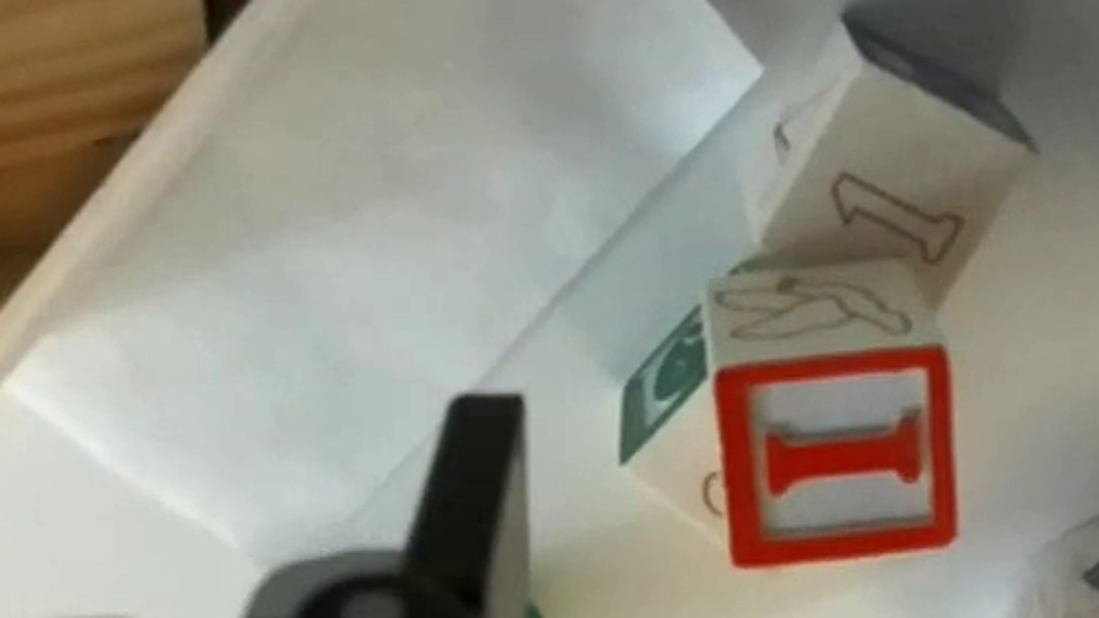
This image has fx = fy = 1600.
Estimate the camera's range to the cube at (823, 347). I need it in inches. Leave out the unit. 7.7
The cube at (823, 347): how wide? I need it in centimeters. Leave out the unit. 2.9
